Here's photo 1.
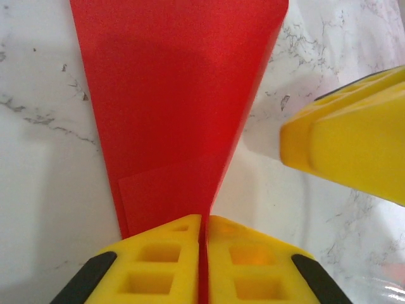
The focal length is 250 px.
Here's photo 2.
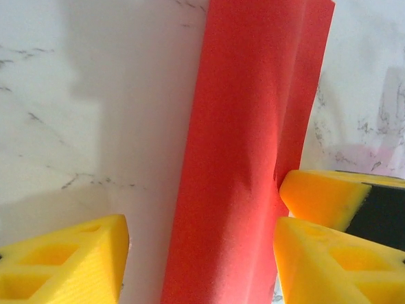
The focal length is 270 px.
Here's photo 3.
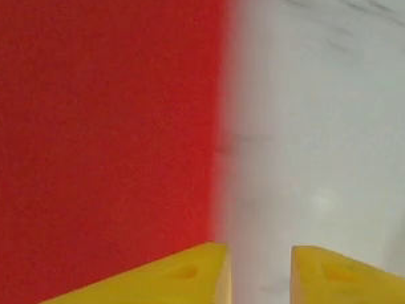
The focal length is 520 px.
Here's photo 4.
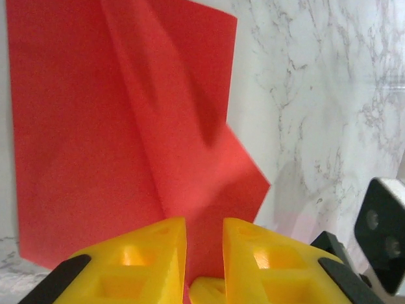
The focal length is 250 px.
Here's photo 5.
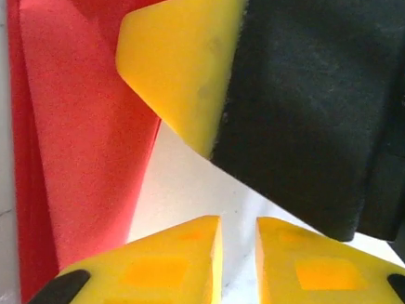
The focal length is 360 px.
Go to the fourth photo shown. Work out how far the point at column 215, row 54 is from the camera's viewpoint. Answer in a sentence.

The picture puts the point at column 215, row 54 at a depth of 13 centimetres.

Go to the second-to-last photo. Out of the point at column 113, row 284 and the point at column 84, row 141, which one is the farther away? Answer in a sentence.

Of the point at column 113, row 284 and the point at column 84, row 141, the one sitting further away is the point at column 84, row 141.

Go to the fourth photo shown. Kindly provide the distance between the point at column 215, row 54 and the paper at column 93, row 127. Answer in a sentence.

The point at column 215, row 54 and the paper at column 93, row 127 sit about 7 centimetres from each other.

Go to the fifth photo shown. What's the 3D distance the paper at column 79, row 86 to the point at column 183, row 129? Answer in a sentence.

The actual distance between the paper at column 79, row 86 and the point at column 183, row 129 is close to 3 centimetres.

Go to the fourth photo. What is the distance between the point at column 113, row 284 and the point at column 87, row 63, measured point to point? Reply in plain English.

Straight-line distance, the point at column 113, row 284 to the point at column 87, row 63: 7 centimetres.

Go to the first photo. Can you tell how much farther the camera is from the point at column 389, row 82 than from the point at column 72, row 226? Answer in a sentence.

Taking the point at column 72, row 226 as the reference, the point at column 389, row 82 is farther away by 2 centimetres.

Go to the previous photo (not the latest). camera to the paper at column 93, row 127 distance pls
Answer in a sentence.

The camera is separated from the paper at column 93, row 127 by 10 centimetres.

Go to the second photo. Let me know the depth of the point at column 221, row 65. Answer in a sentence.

The point at column 221, row 65 sits 9 centimetres from the camera.

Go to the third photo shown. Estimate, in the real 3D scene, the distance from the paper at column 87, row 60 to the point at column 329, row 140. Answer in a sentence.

The distance from the paper at column 87, row 60 to the point at column 329, row 140 is 8 centimetres.

